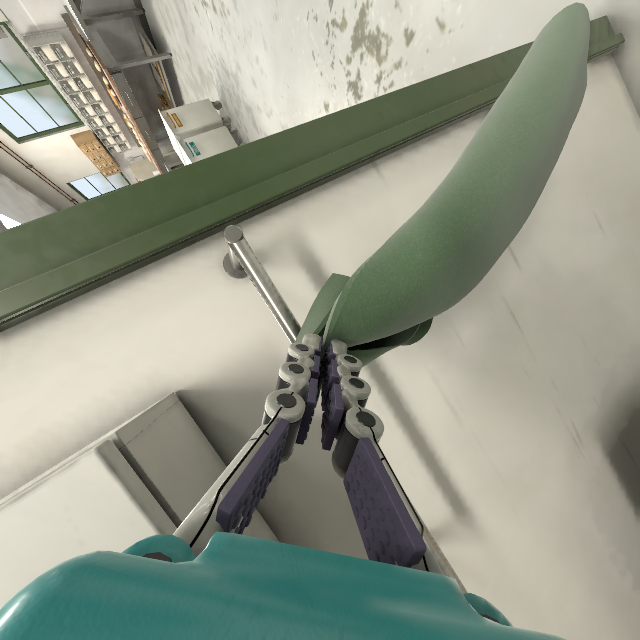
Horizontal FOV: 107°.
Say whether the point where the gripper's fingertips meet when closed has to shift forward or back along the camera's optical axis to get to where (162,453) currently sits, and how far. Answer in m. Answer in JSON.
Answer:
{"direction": "forward", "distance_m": 0.050}

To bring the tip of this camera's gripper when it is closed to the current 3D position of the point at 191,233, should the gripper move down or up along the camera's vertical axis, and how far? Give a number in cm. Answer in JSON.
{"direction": "up", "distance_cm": 13.2}

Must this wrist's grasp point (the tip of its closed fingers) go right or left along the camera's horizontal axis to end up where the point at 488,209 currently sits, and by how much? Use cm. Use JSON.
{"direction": "right", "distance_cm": 13.4}

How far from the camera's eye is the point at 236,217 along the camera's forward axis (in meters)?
0.310

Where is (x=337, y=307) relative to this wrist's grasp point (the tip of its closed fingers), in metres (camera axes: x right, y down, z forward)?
(0.011, -0.036, 0.011)

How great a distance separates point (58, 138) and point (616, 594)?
7181mm

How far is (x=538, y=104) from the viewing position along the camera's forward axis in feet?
0.671

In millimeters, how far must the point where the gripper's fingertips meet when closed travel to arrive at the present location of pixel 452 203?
161

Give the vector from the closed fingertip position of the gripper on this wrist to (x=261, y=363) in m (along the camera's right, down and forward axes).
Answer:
(-0.081, 0.032, 0.174)

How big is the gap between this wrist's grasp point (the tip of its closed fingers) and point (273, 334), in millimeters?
193

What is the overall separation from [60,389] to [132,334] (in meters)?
0.088

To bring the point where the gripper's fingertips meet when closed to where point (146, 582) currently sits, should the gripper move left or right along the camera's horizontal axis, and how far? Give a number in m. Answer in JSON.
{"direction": "left", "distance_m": 0.022}

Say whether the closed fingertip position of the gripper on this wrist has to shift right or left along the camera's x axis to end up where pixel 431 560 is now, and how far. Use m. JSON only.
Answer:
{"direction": "right", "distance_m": 0.026}

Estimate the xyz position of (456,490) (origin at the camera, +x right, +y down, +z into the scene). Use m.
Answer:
(0.228, 0.285, 0.393)

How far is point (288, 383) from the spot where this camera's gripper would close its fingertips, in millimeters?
45

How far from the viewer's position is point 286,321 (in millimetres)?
236

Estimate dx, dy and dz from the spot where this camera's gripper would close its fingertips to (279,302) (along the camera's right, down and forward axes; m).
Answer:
(-0.041, -0.045, 0.088)

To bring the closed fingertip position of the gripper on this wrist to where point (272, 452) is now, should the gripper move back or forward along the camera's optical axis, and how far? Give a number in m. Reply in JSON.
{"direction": "back", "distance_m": 0.079}

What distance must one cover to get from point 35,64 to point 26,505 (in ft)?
19.448

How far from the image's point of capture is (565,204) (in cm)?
53.2
